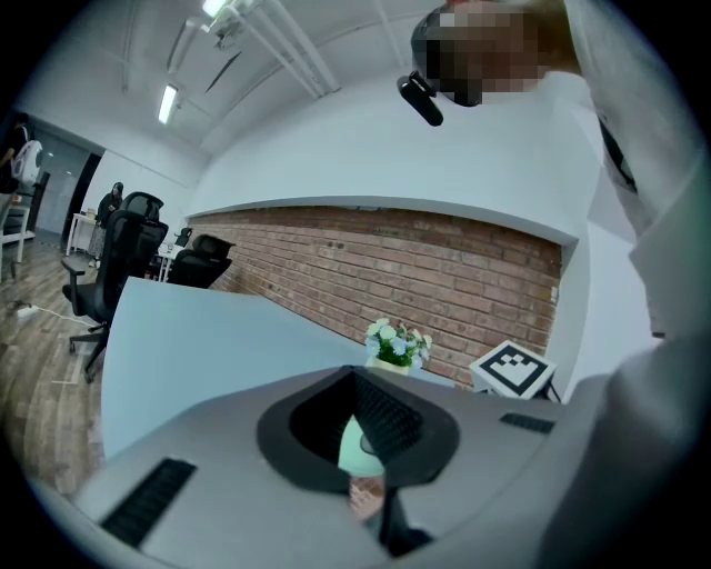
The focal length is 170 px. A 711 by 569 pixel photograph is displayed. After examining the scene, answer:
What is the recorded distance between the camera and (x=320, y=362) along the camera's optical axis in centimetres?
46.8

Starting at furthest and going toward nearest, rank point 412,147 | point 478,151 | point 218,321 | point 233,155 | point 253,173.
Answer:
point 233,155
point 253,173
point 412,147
point 478,151
point 218,321

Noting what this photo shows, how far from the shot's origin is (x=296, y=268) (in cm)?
99.5

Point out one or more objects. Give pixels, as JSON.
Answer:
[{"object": "soap", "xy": [359, 445]}]

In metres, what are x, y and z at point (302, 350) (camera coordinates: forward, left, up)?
(0.509, 0.171, -0.217)

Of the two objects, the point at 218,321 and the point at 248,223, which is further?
the point at 248,223

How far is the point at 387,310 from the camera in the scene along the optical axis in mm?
729

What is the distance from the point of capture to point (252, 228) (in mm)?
1301

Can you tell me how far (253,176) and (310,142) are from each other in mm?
662

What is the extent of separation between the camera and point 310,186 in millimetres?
871

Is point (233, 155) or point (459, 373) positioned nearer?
point (459, 373)

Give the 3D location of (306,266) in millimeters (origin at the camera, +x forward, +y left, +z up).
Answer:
(964, 292, 105)

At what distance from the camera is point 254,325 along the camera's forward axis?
0.571m

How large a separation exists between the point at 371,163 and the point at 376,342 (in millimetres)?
811

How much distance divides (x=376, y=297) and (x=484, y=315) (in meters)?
0.466

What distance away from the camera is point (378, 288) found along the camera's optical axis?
2.502 feet

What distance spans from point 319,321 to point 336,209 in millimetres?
651

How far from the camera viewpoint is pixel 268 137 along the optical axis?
1.336m
